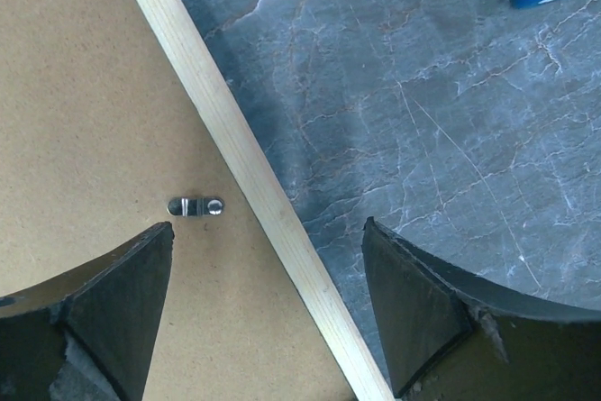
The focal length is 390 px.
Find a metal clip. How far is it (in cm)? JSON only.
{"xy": [195, 207], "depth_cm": 16.7}
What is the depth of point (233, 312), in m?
0.179
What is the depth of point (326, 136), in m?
0.173
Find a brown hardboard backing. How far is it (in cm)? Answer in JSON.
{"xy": [51, 141], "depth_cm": 16.1}
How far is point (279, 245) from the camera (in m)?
0.165
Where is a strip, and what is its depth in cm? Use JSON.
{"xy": [255, 184], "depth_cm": 16.0}
